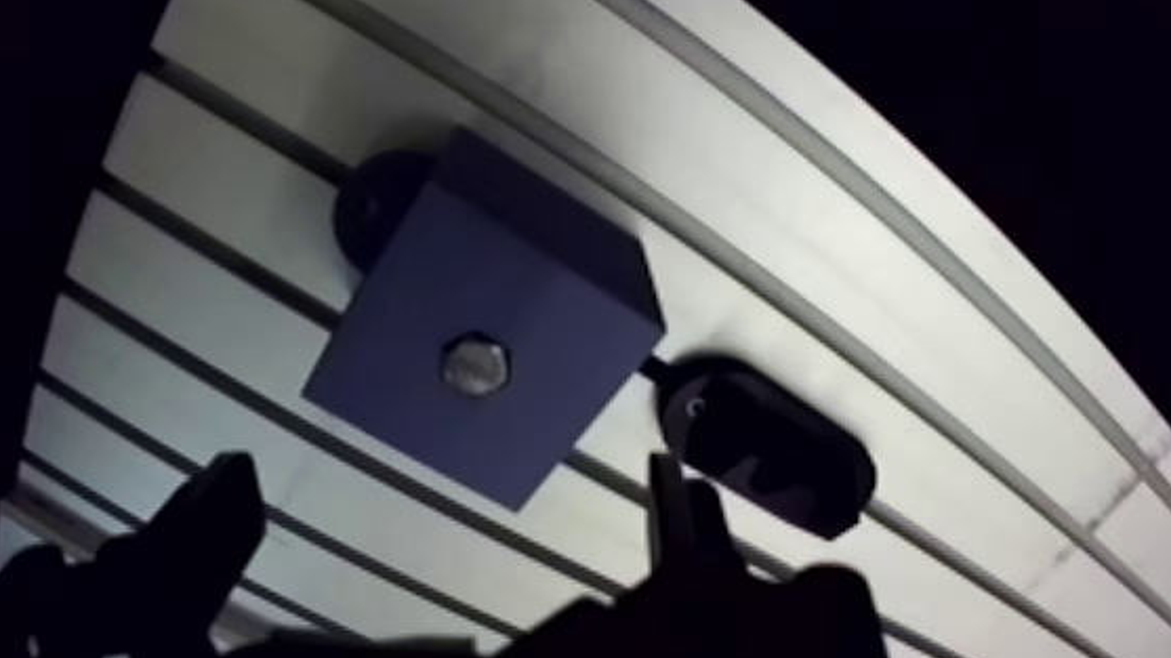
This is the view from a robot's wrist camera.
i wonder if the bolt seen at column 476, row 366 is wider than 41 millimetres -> no
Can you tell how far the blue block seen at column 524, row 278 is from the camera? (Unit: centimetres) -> 20.6
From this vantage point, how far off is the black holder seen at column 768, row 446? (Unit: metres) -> 0.286
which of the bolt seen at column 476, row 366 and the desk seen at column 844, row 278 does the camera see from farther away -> desk
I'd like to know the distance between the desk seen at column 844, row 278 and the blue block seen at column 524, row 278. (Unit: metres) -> 0.136
